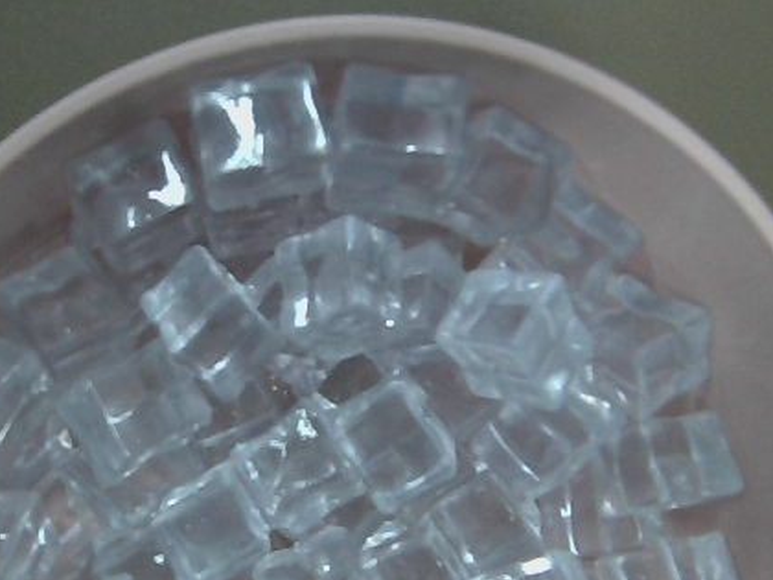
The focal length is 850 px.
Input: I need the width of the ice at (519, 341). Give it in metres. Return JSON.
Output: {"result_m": 0.031}
